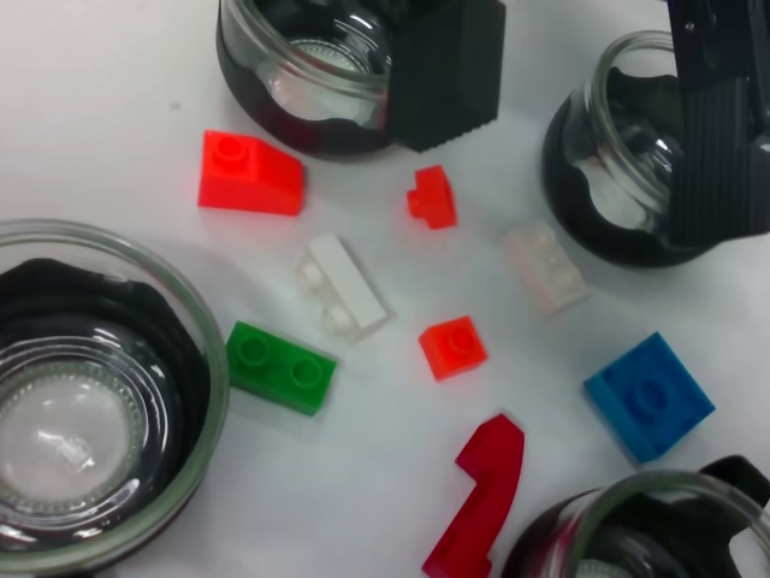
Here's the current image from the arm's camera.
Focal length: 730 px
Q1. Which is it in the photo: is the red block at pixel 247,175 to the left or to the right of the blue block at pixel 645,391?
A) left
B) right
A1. A

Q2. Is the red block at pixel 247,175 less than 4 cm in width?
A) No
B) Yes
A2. B

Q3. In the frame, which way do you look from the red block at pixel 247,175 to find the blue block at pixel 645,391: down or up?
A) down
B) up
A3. A

